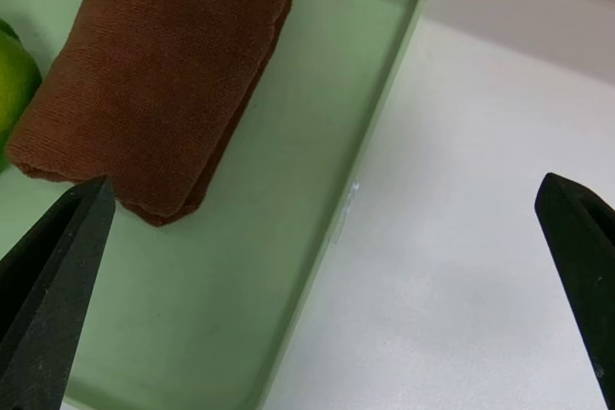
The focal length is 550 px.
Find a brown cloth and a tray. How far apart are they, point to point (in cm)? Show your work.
Brown cloth: at (130, 120), depth ≈ 20.6 cm
Tray: at (201, 278), depth ≈ 25.6 cm
Difference across the image ≈ 6.8 cm
Depth difference = 25.6 − 20.6 = 5.0 cm
Straight-line distance = √(difference across the image² + depth difference²) = √(6.8² + 5.0²) = 8.4 cm
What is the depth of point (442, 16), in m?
0.26
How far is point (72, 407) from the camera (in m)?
0.26
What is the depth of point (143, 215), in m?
0.24
